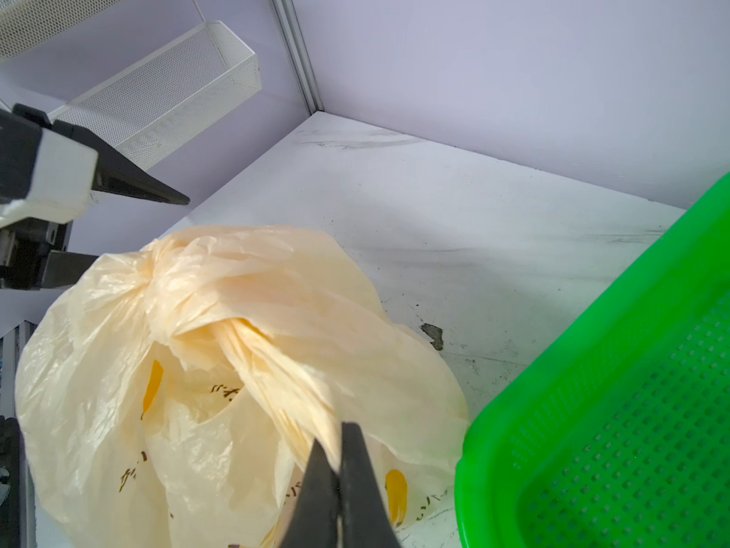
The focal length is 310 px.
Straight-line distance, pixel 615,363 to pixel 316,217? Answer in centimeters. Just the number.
38.6

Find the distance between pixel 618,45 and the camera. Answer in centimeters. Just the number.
32.4

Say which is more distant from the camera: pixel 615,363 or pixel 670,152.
pixel 670,152

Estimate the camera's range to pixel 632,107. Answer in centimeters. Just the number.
34.8

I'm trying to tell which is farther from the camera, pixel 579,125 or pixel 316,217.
pixel 316,217

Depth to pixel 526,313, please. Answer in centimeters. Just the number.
33.2

